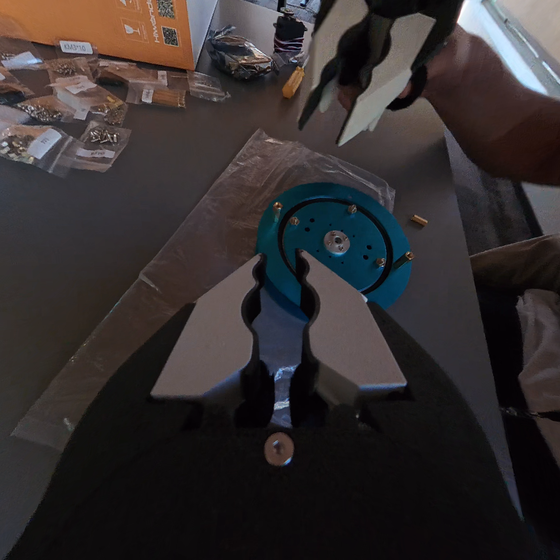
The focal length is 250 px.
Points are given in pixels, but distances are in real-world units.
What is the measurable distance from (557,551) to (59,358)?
0.53 metres

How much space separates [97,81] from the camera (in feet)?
0.91

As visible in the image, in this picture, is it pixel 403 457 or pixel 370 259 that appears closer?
pixel 403 457

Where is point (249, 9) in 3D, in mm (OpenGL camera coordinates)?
(-58, 523, -474)

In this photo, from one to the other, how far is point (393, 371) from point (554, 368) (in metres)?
0.45

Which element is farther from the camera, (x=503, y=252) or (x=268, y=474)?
(x=503, y=252)

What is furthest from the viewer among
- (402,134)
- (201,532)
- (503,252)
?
(503,252)

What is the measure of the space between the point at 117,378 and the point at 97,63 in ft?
1.29

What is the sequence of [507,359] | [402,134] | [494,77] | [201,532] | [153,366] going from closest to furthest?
[201,532]
[153,366]
[494,77]
[402,134]
[507,359]

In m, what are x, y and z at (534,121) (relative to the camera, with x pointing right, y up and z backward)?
(0.298, 0.185, -0.281)

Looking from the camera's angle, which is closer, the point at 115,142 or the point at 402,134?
the point at 115,142

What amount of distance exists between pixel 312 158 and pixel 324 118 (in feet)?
0.30

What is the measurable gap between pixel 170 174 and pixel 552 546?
1.883 ft

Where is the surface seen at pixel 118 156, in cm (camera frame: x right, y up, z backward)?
(-14.8, 11.3, -23.0)

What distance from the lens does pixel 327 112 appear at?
0.33m

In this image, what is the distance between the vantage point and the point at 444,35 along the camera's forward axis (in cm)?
16.1

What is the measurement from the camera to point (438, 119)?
38.5 cm

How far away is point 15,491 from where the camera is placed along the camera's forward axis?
0.387 feet

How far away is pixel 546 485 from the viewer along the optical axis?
0.997 ft

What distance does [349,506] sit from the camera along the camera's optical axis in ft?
0.14

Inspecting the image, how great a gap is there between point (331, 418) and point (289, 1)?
447.9cm

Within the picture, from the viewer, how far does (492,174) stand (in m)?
0.34

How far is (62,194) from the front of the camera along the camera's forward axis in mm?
200
